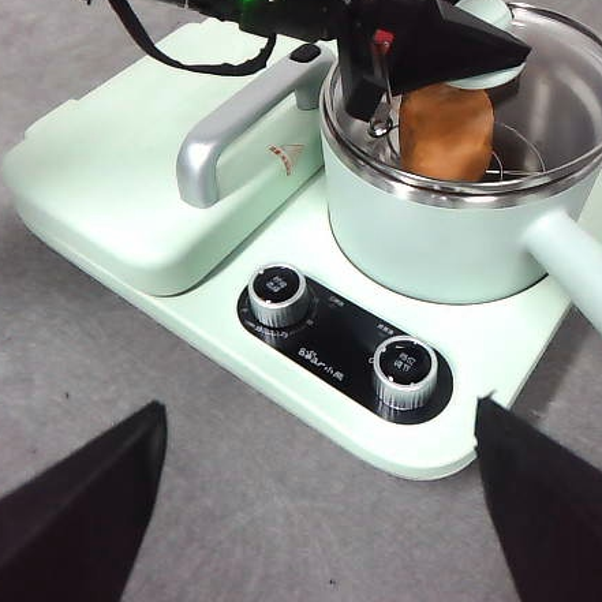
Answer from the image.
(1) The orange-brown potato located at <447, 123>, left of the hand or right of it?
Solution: right
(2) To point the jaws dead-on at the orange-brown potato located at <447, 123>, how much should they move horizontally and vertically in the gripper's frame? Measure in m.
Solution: right by 0.068 m, then up by 0.027 m
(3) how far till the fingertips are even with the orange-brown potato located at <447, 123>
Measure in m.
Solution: 0.234 m
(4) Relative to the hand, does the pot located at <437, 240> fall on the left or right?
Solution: right
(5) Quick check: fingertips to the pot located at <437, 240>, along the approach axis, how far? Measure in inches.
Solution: 7.8 in
